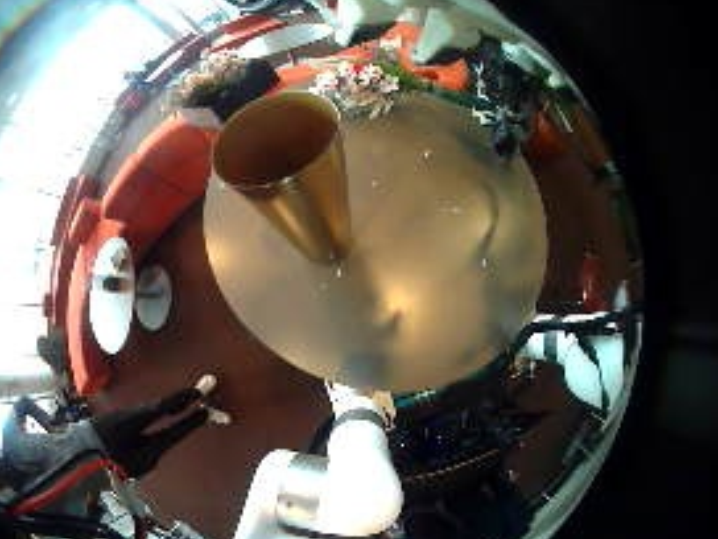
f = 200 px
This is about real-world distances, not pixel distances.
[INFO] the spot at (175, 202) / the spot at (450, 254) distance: 174 centimetres
